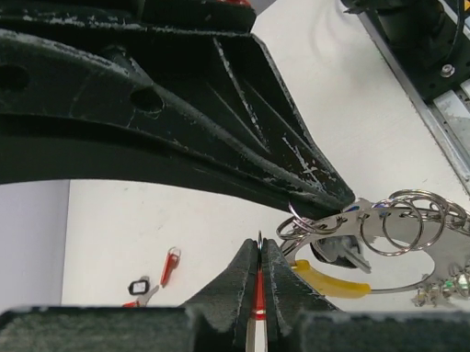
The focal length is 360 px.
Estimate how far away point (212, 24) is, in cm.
13.4
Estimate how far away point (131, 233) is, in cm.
63.5
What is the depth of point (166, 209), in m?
0.60
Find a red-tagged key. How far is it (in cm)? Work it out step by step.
Pixel: (173, 257)
Edge pixels: (164, 285), (176, 248)
Size in pixels = sqrt((176 - 164)**2 + (285 - 248)**2) = 39 px
Real size ~ 5.8 cm
Depth = focal length * real size / size in pixels = 360 * 5.8 / 39 = 53.5 cm
